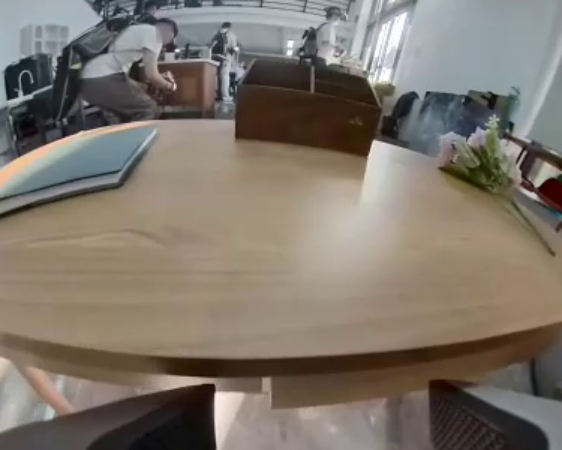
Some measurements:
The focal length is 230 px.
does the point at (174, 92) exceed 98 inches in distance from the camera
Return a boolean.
false

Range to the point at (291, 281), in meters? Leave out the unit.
0.088

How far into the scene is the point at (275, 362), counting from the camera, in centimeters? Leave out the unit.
6.0

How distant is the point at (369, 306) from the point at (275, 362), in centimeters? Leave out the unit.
4.2

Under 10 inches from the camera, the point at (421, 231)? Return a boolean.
true

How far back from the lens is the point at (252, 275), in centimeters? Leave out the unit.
9.0

